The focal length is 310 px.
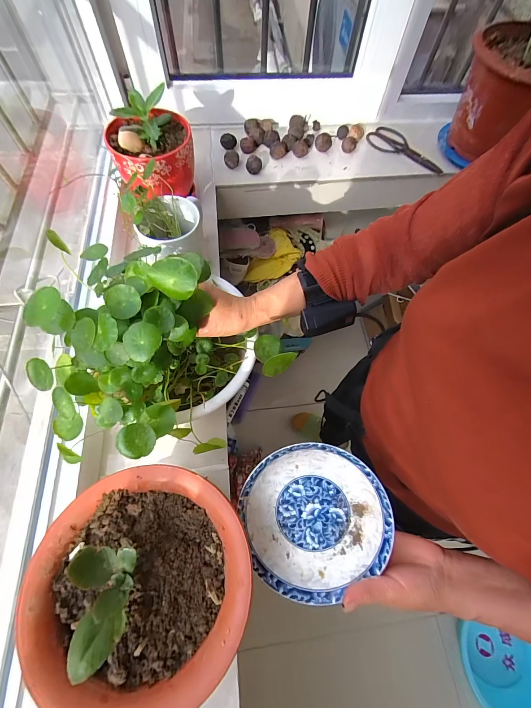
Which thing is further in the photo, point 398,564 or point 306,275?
point 306,275

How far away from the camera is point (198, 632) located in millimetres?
269

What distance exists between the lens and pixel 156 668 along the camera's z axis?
0.839 ft

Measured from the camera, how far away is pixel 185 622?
271 mm

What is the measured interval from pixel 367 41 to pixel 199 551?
100.2cm

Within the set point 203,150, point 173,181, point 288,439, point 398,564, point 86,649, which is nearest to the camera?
point 86,649

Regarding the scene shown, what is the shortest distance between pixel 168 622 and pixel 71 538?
0.380 ft

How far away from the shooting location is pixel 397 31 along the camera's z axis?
714mm

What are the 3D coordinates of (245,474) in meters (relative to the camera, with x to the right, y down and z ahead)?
(-0.075, 0.461, 1.184)

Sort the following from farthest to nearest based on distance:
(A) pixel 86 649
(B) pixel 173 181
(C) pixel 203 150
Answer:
(C) pixel 203 150, (B) pixel 173 181, (A) pixel 86 649

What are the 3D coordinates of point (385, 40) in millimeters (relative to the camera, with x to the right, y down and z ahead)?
(278, -725, 714)

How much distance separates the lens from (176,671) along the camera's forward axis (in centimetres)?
25.7

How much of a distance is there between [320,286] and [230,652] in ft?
1.199

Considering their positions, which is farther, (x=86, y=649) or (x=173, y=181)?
(x=173, y=181)

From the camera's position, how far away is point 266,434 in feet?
4.225

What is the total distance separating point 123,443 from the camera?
313mm

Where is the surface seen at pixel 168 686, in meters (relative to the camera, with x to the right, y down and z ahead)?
(-0.079, 0.269, 0.250)

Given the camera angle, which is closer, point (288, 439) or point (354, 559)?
point (354, 559)

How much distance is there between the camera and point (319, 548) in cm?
32.6

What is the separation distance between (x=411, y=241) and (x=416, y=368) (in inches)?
5.84

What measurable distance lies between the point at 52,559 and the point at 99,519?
4.5 cm

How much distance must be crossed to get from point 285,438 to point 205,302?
104.1cm

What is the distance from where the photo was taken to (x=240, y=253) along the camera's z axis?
818 millimetres
